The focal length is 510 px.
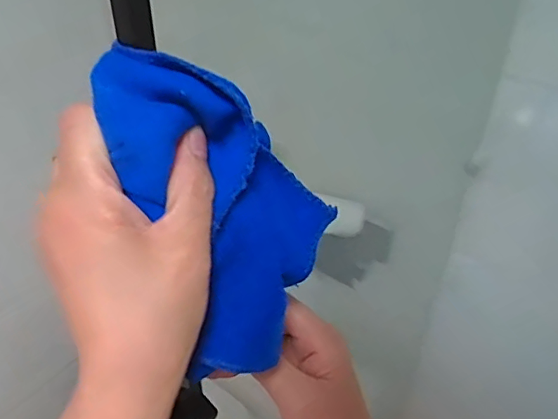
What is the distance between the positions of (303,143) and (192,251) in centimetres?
67.8

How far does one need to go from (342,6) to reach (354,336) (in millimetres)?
561

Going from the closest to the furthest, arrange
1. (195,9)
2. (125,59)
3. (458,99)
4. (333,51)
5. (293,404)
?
(125,59) → (293,404) → (458,99) → (333,51) → (195,9)

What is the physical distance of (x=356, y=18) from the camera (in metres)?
0.70

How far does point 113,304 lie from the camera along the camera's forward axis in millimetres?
190

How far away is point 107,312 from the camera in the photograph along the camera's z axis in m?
0.19

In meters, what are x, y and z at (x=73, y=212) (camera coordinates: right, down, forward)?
(-0.076, 0.001, 0.189)

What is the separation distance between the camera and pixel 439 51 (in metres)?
0.63

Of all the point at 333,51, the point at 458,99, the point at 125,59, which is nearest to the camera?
the point at 125,59

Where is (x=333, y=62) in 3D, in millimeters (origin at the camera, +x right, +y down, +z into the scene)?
(81, -218, 759)

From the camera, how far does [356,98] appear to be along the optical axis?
0.77m

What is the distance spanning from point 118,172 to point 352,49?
1.940 ft

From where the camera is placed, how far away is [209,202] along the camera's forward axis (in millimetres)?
218

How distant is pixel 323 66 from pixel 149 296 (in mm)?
641

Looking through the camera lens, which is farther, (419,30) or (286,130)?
(286,130)

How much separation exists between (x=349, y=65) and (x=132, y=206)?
605 millimetres

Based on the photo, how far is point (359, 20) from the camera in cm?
69.5

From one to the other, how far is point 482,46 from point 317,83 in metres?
0.26

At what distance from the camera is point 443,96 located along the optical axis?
2.227 ft

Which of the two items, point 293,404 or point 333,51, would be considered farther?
point 333,51

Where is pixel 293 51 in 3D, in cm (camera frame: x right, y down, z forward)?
(2.3, -24.4, 78.8)

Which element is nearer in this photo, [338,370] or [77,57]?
[338,370]

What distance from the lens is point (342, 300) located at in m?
0.93
